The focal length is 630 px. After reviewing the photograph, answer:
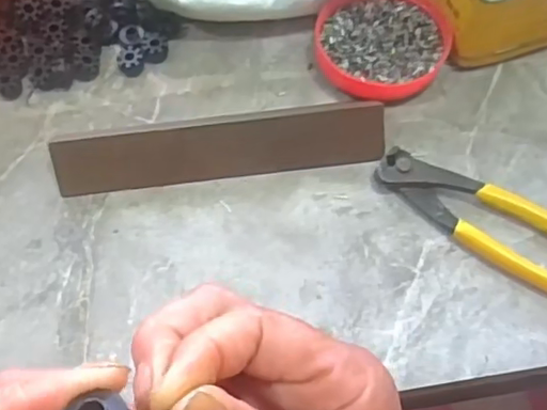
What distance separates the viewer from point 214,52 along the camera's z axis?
1.577 ft

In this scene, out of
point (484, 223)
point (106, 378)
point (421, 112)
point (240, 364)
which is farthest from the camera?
point (421, 112)

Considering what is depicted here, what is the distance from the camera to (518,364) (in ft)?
1.196

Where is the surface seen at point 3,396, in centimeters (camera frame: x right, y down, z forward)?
(-7.6, 5.4, 16.6)

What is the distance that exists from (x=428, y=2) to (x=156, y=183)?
23.5 cm

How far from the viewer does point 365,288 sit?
38.7cm

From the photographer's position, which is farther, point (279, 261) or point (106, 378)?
point (279, 261)

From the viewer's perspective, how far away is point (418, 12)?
0.483 metres

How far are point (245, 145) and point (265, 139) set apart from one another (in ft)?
0.046

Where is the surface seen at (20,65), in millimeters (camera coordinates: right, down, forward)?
(-184, -100, 458)

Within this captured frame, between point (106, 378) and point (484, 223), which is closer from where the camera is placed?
point (106, 378)

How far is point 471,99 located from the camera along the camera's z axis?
1.526ft

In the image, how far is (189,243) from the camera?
39.9cm

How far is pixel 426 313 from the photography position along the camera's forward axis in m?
0.382

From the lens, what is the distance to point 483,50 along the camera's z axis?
46.8cm

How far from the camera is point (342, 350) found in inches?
8.05

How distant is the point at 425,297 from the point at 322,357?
0.203 metres

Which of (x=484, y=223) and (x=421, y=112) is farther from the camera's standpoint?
(x=421, y=112)

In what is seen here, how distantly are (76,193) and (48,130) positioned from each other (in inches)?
2.34

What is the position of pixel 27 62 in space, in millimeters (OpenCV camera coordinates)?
(-180, -102, 459)

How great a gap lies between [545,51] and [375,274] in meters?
0.223

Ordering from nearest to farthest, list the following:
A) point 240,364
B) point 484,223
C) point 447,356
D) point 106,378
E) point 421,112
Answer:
point 106,378
point 240,364
point 447,356
point 484,223
point 421,112

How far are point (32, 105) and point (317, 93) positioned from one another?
0.205m
